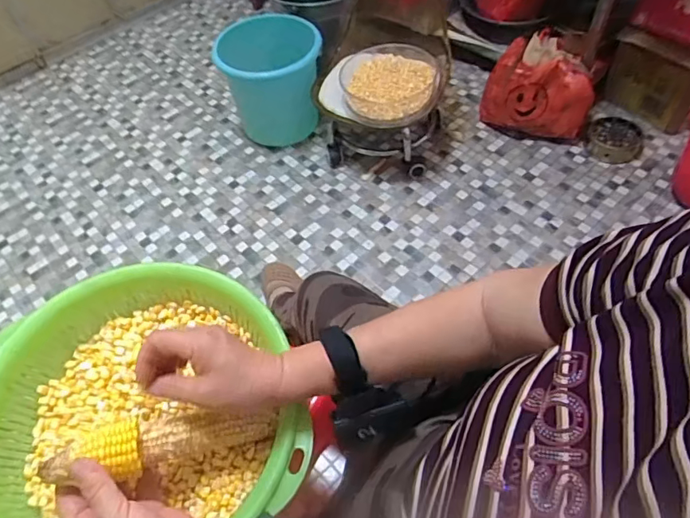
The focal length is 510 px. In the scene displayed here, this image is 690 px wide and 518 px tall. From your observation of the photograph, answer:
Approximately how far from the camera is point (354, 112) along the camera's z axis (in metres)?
1.269

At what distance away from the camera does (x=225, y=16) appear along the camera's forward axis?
1985mm

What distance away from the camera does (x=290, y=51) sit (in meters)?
1.457

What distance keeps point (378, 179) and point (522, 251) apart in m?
0.439

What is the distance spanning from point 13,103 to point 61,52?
0.275 m

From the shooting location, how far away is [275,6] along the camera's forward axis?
4.857 feet

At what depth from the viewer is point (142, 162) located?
155.8 centimetres

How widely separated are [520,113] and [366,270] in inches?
24.55

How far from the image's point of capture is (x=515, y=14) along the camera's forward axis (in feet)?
4.788

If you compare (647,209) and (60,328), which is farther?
(647,209)

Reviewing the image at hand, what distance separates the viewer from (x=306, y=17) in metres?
1.476

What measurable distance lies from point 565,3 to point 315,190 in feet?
2.984

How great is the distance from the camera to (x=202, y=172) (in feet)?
4.962

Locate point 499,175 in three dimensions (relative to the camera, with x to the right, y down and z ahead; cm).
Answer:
(42.4, -22.9, 139.5)

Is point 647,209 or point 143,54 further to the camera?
point 143,54

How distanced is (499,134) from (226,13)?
1.223 metres

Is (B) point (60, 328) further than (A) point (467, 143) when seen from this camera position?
No

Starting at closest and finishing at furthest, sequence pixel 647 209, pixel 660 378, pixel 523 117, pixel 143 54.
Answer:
pixel 660 378 → pixel 647 209 → pixel 523 117 → pixel 143 54

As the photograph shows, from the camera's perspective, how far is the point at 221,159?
153.6 centimetres

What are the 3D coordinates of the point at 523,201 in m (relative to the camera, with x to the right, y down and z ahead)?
(0.468, -0.152, 1.331)

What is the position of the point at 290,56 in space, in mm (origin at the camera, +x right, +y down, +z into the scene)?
(-159, -587, 1473)

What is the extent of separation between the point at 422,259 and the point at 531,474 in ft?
3.229

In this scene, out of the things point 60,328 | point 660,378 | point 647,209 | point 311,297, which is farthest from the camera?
point 647,209
